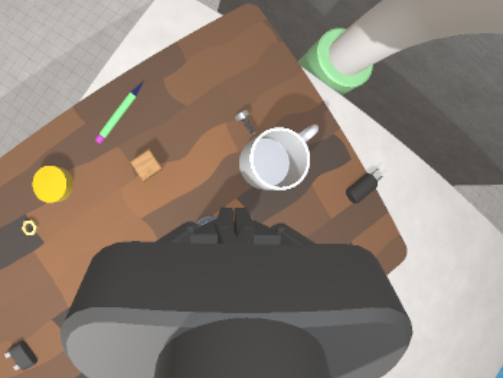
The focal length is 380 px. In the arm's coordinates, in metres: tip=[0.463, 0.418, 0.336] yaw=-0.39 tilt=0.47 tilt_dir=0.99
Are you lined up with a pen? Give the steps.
Pen: at (117, 114)
Spot straight below the gripper: (200, 200)
Offset right in the image: about -0.110 m
Offset up in the image: about 0.108 m
Image right, in the arm's axes = (cos(yaw), sin(yaw)) = (cos(-0.39), sin(-0.39)) = (0.925, -0.380)
Image up, in the arm's axes = (-sin(yaw), cos(yaw)) = (0.380, 0.925)
Move = offset right * image right + offset up * image up = -0.110 * (0.925, -0.380) + 0.108 * (0.380, 0.925) = (-0.061, 0.142) m
Target = tip + move = (0.463, 0.418) + (-0.061, 0.142) = (0.402, 0.560) m
Length of the move = sqrt((-0.061)^2 + 0.142^2) = 0.155 m
Lined up (within 0.02 m)? 0.155 >= 0.02, so no
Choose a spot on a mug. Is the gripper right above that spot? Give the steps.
Mug: at (277, 157)
Spot straight below the gripper: (200, 200)
Offset right in the image: about 0.101 m
Offset up in the image: about 0.058 m
Image right, in the arm's axes = (cos(yaw), sin(yaw)) = (cos(-0.39), sin(-0.39)) = (0.925, -0.380)
Image up, in the arm's axes = (-sin(yaw), cos(yaw)) = (0.380, 0.925)
Move = offset right * image right + offset up * image up = 0.101 * (0.925, -0.380) + 0.058 * (0.380, 0.925) = (0.115, 0.015) m
Target = tip + move = (0.463, 0.418) + (0.115, 0.015) = (0.578, 0.433) m
Length of the move = sqrt(0.115^2 + 0.015^2) = 0.116 m
Lined up (within 0.02 m)? 0.116 >= 0.02, so no
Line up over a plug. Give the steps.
Plug: at (22, 355)
Spot straight below the gripper: (200, 200)
Offset right in the image: about -0.247 m
Offset up in the image: about -0.226 m
Image right, in the arm's axes = (cos(yaw), sin(yaw)) = (cos(-0.39), sin(-0.39)) = (0.925, -0.380)
Image up, in the arm's axes = (-sin(yaw), cos(yaw)) = (0.380, 0.925)
Move = offset right * image right + offset up * image up = -0.247 * (0.925, -0.380) + (-0.226) * (0.380, 0.925) = (-0.314, -0.115) m
Target = tip + move = (0.463, 0.418) + (-0.314, -0.115) = (0.149, 0.303) m
Length of the move = sqrt((-0.314)^2 + (-0.115)^2) = 0.334 m
Lined up before moving (within 0.02 m)? 0.334 >= 0.02, so no
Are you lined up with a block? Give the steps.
Block: at (146, 165)
Spot straight below the gripper: (200, 200)
Offset right in the image: about -0.069 m
Offset up in the image: about 0.043 m
Image right, in the arm's axes = (cos(yaw), sin(yaw)) = (cos(-0.39), sin(-0.39)) = (0.925, -0.380)
Image up, in the arm's axes = (-sin(yaw), cos(yaw)) = (0.380, 0.925)
Move = offset right * image right + offset up * image up = -0.069 * (0.925, -0.380) + 0.043 * (0.380, 0.925) = (-0.047, 0.066) m
Target = tip + move = (0.463, 0.418) + (-0.047, 0.066) = (0.416, 0.484) m
Length of the move = sqrt((-0.047)^2 + 0.066^2) = 0.081 m
Lined up (within 0.02 m)? 0.081 >= 0.02, so no
